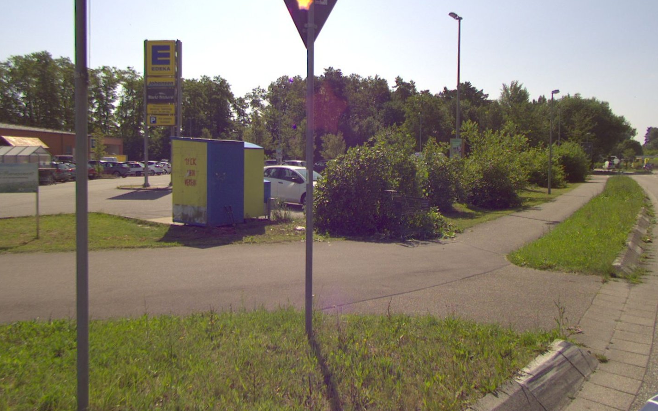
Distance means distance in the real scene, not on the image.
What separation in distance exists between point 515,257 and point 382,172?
14.6 feet

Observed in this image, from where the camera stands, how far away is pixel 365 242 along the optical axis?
32.9 feet

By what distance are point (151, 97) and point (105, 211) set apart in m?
12.1

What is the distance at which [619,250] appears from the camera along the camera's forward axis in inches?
312

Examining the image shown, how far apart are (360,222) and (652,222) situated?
7.83 m

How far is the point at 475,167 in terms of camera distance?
21216 mm

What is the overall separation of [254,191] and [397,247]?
4693 mm

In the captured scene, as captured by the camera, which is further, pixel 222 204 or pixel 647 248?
pixel 222 204

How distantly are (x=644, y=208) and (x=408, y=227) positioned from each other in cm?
870

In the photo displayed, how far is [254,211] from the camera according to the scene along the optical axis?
1246 centimetres

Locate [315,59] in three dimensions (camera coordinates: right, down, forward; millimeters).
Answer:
(-111, -1180, 3789)

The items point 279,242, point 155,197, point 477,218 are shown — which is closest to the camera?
point 279,242

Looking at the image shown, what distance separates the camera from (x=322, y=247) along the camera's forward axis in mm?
9297

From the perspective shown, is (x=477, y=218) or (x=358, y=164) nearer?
(x=358, y=164)

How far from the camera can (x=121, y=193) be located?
21182mm

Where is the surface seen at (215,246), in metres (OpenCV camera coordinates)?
(-2.30, 0.79, 9.14)

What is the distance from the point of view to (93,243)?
890cm

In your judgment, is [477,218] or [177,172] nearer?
[177,172]

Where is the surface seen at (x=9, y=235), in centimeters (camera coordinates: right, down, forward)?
(-692, 65, 949)

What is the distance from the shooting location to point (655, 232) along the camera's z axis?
11.1 metres

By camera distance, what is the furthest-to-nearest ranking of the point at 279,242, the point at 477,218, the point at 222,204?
the point at 477,218 → the point at 222,204 → the point at 279,242

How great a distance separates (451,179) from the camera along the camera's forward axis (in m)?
18.0

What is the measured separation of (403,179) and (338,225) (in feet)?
7.21
